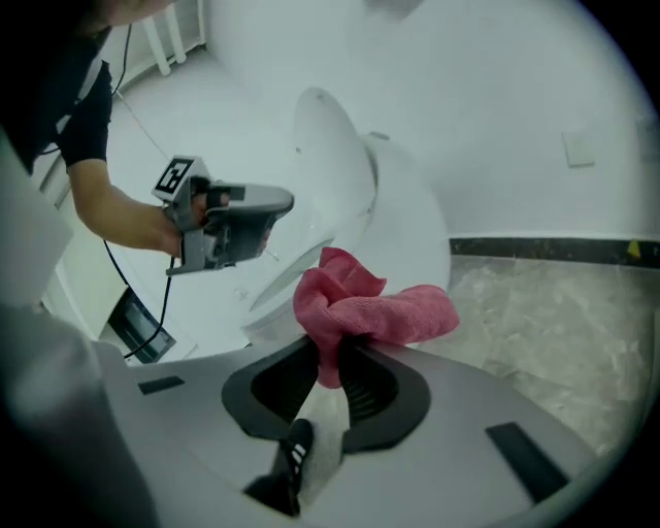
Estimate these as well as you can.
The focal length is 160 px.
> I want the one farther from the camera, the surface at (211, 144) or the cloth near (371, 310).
surface at (211, 144)
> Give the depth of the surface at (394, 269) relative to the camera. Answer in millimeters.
282
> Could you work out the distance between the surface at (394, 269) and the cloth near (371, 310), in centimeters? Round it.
21
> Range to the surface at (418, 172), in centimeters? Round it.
35
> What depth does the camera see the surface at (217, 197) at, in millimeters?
156
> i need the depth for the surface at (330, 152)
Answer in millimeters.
389
